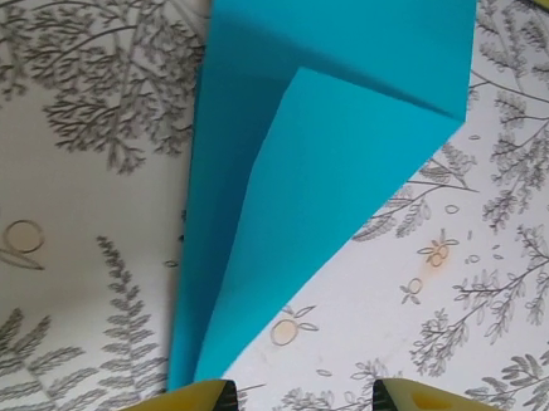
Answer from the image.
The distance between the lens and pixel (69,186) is 11.2 centimetres.
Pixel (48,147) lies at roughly 11.0 centimetres from the camera.
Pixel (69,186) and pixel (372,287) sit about 9.5 centimetres from each other.
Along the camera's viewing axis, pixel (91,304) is 11.7 centimetres out.
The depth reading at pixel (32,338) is 11.1 centimetres.
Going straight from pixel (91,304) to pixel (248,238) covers 4.3 centimetres.
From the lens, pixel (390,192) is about 15.7 centimetres away.
